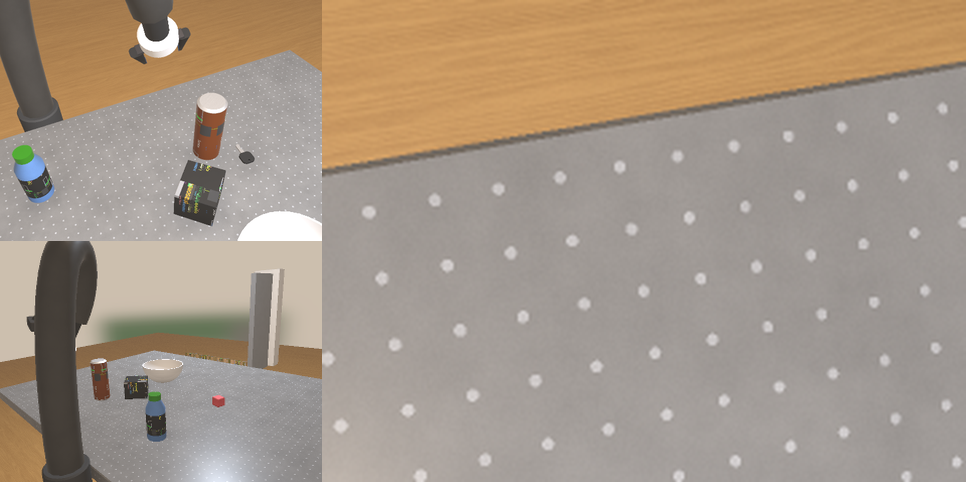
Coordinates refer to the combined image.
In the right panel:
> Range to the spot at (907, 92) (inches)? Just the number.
12.3
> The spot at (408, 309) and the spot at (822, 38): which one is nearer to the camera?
spot at (408, 309)
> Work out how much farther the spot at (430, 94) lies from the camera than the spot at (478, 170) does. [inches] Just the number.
27.5
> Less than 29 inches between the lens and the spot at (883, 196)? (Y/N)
Y.
